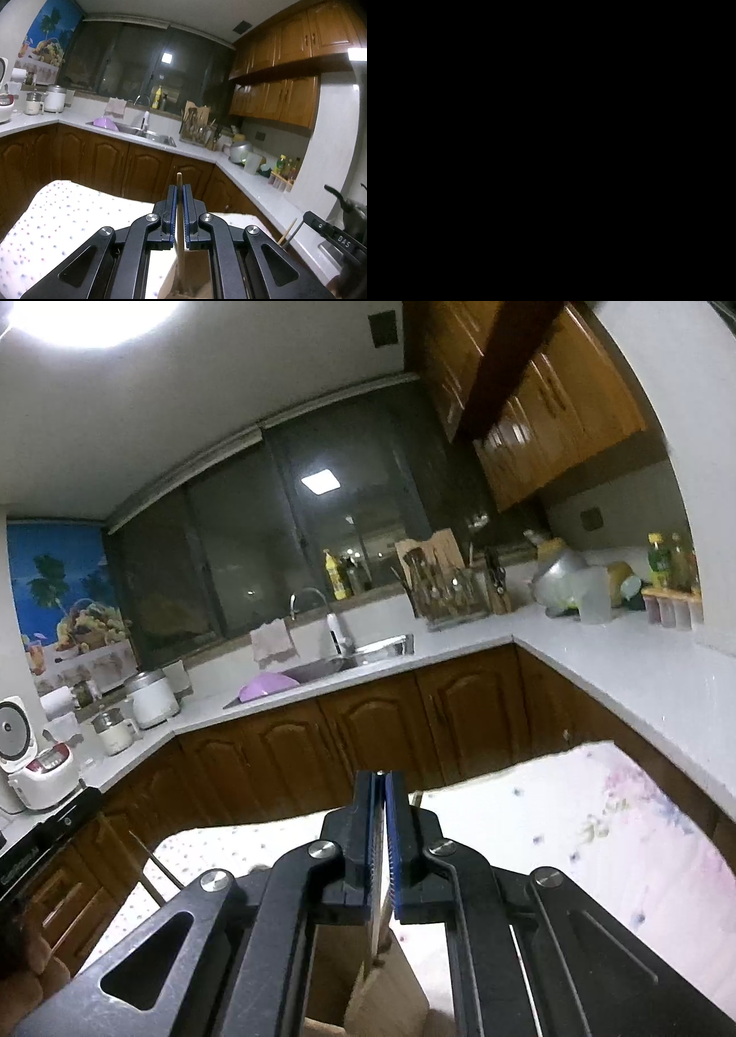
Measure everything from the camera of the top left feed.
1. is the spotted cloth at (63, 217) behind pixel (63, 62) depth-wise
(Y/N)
N
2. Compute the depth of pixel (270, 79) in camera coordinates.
roughly 1.13 metres
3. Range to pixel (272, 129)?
roughly 1.36 metres
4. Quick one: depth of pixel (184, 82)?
roughly 1.74 metres
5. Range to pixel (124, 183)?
roughly 1.18 metres
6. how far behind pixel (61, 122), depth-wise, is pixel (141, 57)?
roughly 0.64 metres
